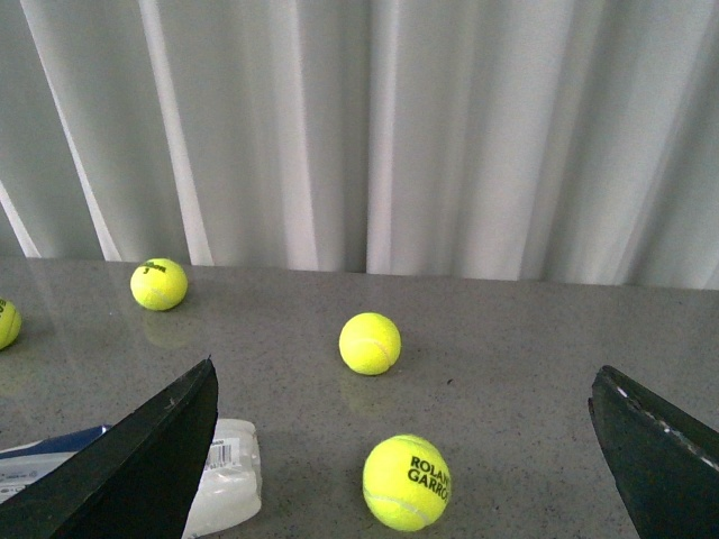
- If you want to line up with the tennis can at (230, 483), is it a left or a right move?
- The side of the gripper that the tennis can at (230, 483) is on is the left.
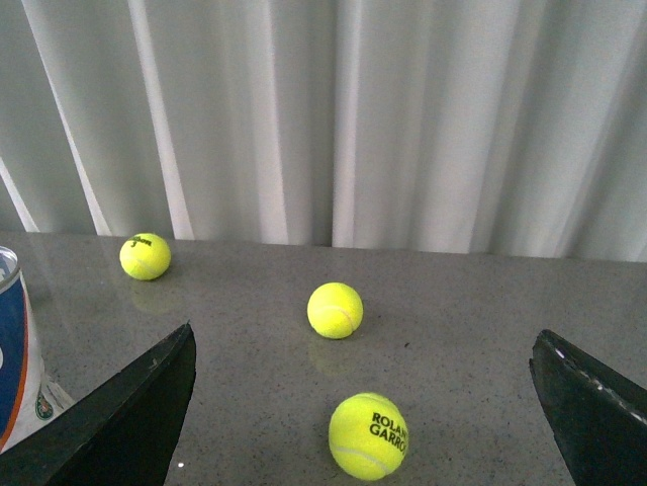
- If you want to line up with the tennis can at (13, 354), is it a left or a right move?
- The side of the gripper that the tennis can at (13, 354) is on is the left.
